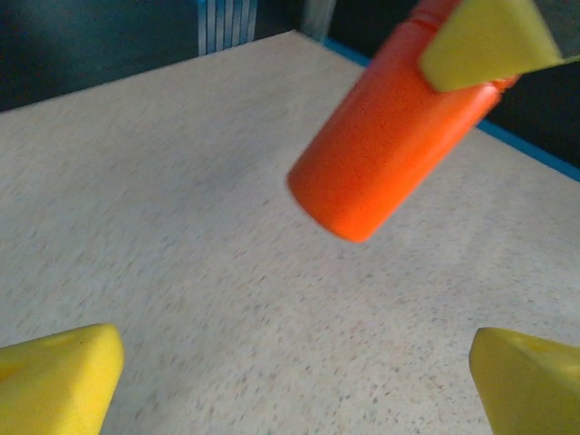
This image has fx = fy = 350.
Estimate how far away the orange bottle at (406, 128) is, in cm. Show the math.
Real size ≈ 4.8 cm
Edge pixels: (358, 82), (440, 160)
Size in pixels = √((440 − 358)² + (160 − 82)²) = 113 px
Depth = focal length × real size ÷ size in pixels = 350 × 4.8 ÷ 113 = 14.9 cm
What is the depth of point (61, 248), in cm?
29.3
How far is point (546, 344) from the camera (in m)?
0.074
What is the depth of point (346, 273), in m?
0.332
